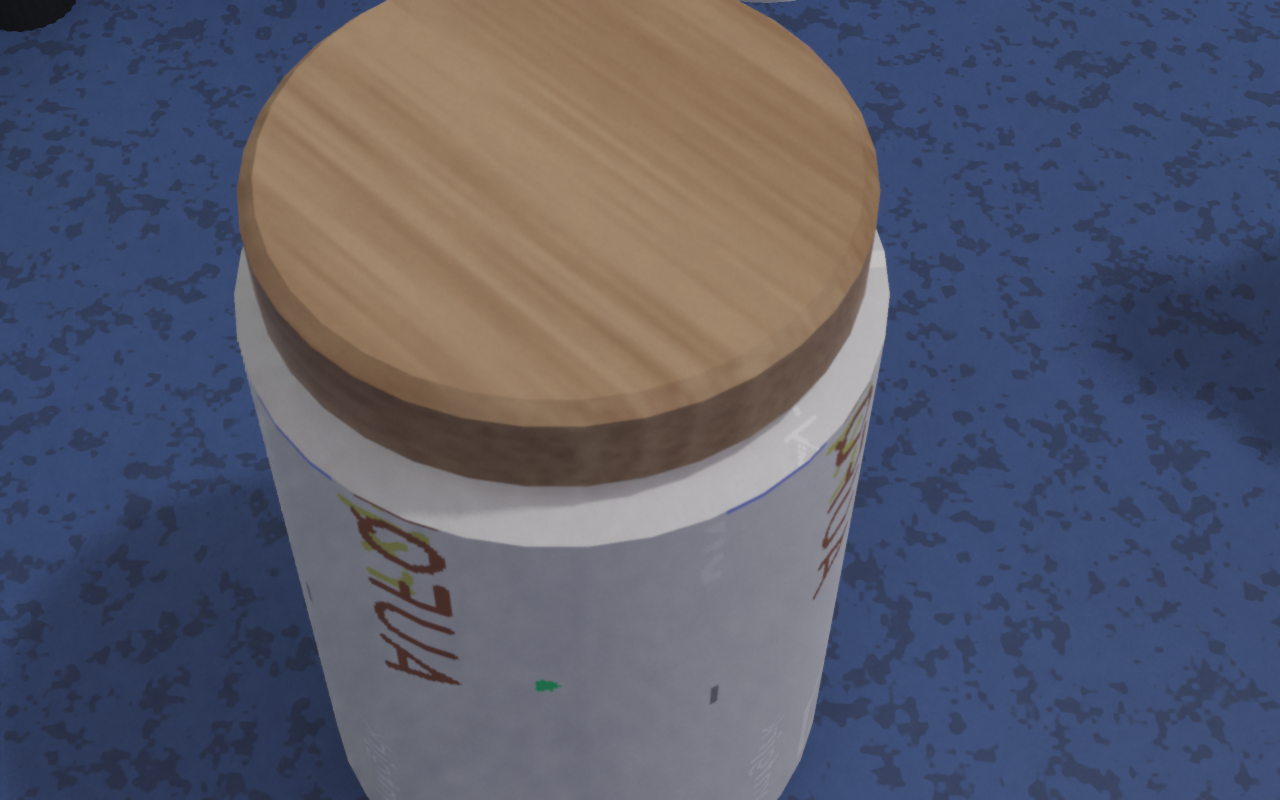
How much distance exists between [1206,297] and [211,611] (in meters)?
0.203

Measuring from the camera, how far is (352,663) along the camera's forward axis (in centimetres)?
24.7

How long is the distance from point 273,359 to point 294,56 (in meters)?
0.207

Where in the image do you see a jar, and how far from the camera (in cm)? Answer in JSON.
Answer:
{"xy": [564, 387], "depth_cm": 19.0}

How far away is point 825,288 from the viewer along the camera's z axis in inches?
7.82

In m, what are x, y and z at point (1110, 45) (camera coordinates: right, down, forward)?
(0.106, -0.080, 0.410)

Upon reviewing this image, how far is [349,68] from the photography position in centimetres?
21.9

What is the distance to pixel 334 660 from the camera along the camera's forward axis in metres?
0.255

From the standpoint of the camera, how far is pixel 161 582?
322mm

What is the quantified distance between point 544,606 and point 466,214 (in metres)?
0.046

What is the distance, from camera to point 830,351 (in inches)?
8.09

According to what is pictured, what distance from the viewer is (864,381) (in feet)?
0.707

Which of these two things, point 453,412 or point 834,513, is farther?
point 834,513

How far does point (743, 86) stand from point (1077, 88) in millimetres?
205

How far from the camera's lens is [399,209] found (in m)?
0.205

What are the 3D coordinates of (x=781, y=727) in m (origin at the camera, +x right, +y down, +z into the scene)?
(0.021, 0.048, 0.268)

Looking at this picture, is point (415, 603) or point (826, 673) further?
point (826, 673)

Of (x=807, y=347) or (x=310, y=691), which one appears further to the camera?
(x=310, y=691)
